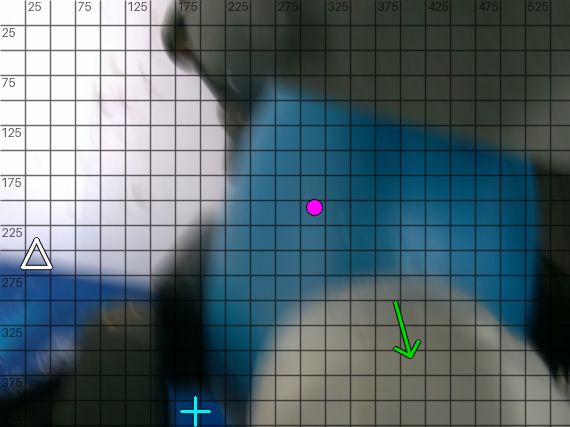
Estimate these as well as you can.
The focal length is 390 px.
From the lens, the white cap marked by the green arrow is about 2 inches away.
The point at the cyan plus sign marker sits 9 inches from the camera.
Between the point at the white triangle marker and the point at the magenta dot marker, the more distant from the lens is the point at the white triangle marker.
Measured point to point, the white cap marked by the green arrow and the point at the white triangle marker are 15 inches apart.
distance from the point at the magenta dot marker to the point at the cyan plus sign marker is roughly 8 inches
